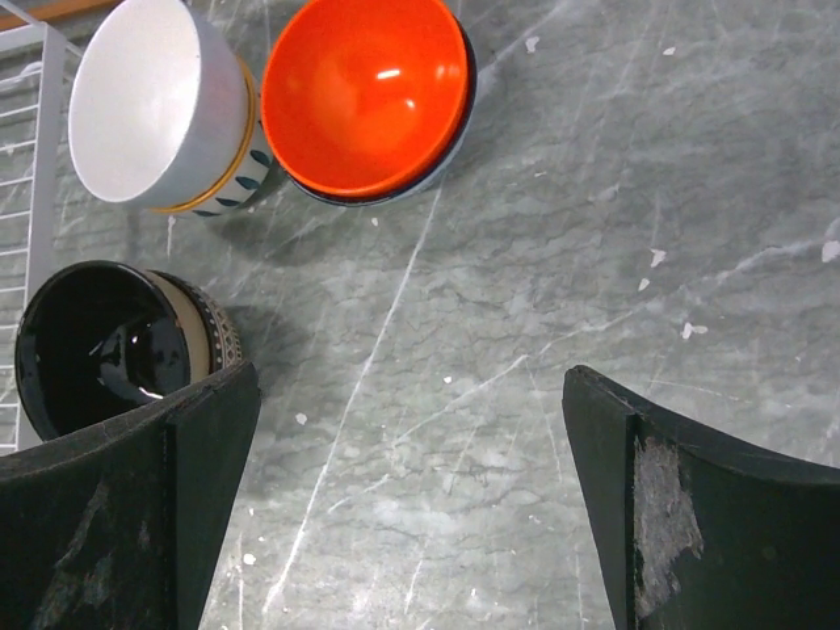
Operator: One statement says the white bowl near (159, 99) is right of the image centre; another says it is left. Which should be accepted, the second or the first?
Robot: The second.
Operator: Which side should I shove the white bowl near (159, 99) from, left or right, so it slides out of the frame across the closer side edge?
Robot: Right.
